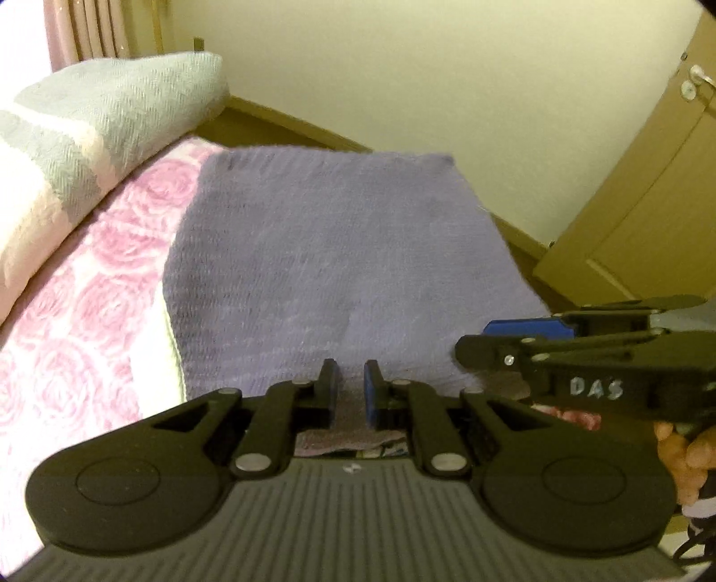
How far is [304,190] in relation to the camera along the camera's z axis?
0.782 ft

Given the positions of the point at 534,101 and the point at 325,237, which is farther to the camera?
the point at 534,101

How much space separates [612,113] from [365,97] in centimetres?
85.3

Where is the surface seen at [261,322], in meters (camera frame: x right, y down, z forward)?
(-0.054, 0.018, 0.192)

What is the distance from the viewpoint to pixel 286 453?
6.4cm

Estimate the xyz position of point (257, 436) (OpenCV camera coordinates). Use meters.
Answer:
(-0.021, 0.033, 0.068)

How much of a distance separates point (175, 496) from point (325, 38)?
126.3 cm

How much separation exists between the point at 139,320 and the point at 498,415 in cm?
39.0

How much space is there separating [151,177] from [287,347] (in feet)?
1.395

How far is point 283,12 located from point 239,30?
223 millimetres

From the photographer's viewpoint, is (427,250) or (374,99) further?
(374,99)

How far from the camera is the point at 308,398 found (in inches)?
3.85

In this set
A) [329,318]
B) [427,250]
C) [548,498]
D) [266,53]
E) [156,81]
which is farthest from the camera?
[266,53]

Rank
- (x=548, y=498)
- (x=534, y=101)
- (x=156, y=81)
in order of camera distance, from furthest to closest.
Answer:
(x=534, y=101) > (x=156, y=81) > (x=548, y=498)

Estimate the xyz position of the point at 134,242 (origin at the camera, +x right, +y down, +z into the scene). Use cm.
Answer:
(-29.6, -6.6, 38.4)

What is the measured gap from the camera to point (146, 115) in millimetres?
384

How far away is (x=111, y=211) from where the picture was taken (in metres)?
0.395

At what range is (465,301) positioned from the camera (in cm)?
22.8

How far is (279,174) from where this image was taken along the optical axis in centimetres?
24.0

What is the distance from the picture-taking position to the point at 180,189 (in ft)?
1.419

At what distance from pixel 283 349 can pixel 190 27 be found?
1.583m

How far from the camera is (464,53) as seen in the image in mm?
792

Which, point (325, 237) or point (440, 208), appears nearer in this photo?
point (325, 237)
